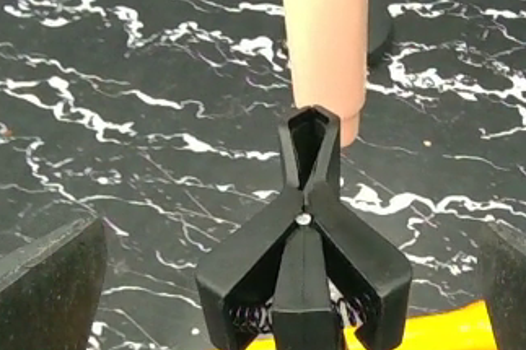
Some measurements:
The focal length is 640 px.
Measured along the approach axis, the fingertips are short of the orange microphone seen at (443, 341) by 9.2 centimeters.
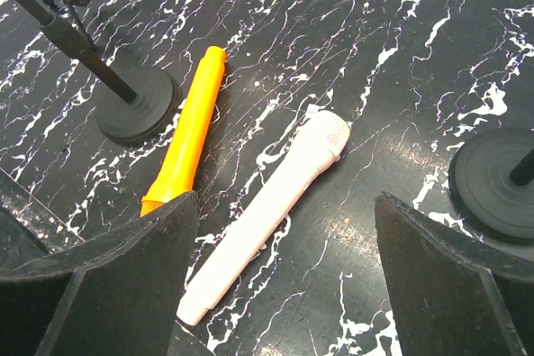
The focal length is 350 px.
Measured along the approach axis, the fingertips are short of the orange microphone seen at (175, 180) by 12.4 centimeters.
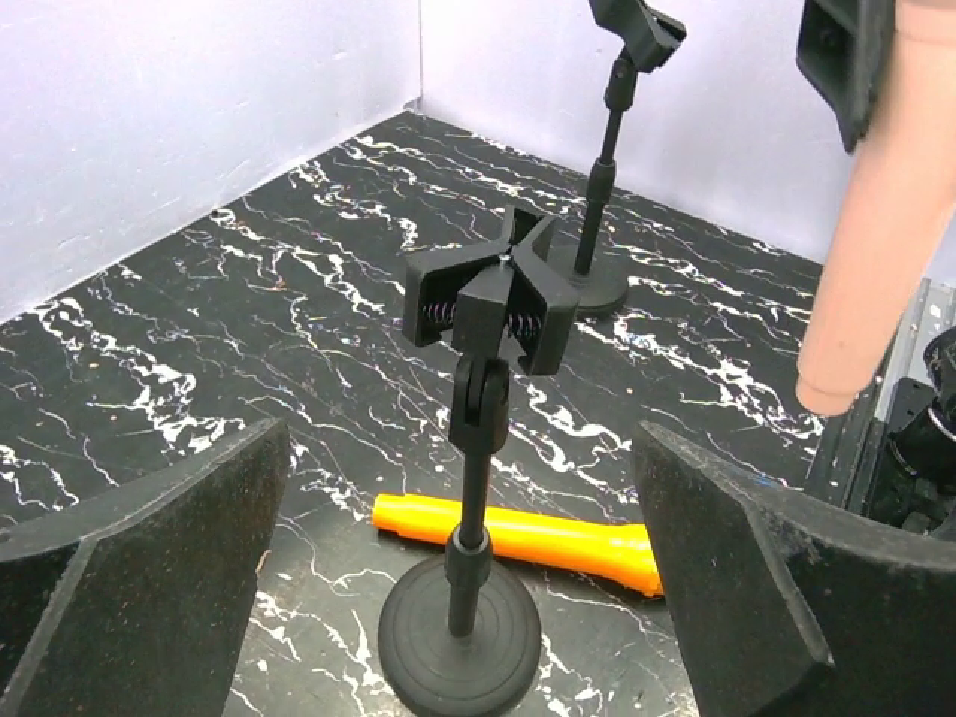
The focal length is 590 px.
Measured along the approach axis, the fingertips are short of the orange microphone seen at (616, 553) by 7.5 centimeters.
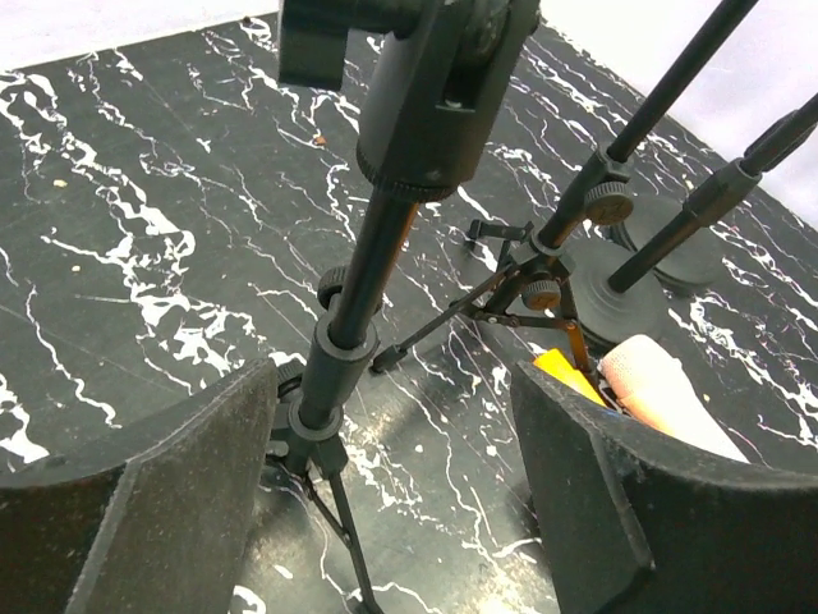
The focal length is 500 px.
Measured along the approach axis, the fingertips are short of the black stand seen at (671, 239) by 17.7 centimeters.
